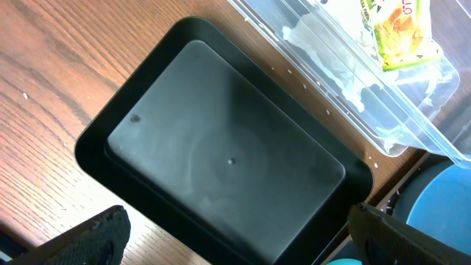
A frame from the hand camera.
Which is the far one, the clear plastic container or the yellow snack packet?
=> the clear plastic container
